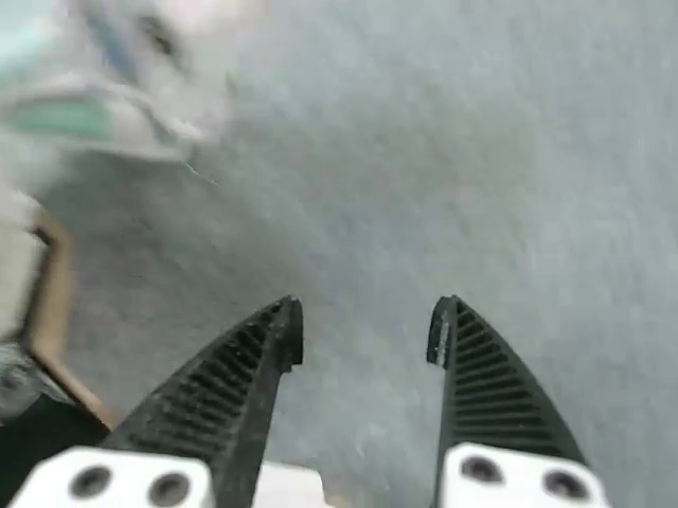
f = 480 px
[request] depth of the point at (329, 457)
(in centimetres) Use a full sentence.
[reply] The z-distance from the camera to the point at (329, 457) is 25.7 cm.
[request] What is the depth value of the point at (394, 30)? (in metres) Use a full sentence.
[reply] The z-distance from the camera to the point at (394, 30) is 0.285 m.
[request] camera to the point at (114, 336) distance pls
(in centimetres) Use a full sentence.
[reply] Relative to the camera, the point at (114, 336) sits at a depth of 25.8 cm.
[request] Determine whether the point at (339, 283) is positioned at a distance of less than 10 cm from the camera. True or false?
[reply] False.
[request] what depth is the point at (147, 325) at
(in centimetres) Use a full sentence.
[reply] In camera coordinates, the point at (147, 325) has a depth of 26.0 cm.
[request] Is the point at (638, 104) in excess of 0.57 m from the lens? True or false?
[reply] False.
